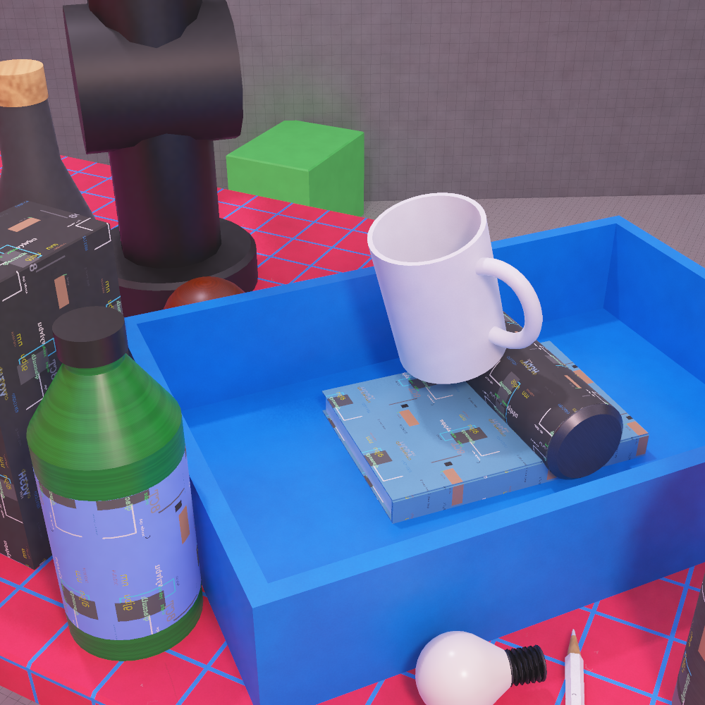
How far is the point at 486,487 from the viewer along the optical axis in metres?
0.571

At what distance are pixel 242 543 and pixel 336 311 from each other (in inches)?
9.92

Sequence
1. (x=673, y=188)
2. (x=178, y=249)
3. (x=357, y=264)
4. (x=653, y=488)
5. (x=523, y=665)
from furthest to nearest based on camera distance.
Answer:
1. (x=673, y=188)
2. (x=357, y=264)
3. (x=178, y=249)
4. (x=653, y=488)
5. (x=523, y=665)

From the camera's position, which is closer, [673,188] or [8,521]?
[8,521]

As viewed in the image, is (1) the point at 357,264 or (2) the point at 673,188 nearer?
(1) the point at 357,264

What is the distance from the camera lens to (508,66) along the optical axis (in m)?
2.914

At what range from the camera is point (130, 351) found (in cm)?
58.0

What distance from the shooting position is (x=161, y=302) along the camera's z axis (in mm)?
738

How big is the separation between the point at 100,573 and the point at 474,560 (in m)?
0.171

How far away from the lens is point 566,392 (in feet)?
1.890

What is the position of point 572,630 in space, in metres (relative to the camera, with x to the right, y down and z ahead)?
(0.109, 0.138, 0.489)

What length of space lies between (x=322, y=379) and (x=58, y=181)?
225 mm

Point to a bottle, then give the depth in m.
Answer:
(115, 494), 0.425 m

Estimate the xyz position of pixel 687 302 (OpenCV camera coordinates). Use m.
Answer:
(0.230, -0.034, 0.674)

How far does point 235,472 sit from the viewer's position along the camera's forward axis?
23.49 inches

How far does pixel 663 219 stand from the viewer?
3.002m

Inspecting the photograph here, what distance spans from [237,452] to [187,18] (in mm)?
298

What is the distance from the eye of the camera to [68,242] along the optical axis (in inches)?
19.22

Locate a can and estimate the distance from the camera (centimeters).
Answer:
(551, 409), 57.2 centimeters
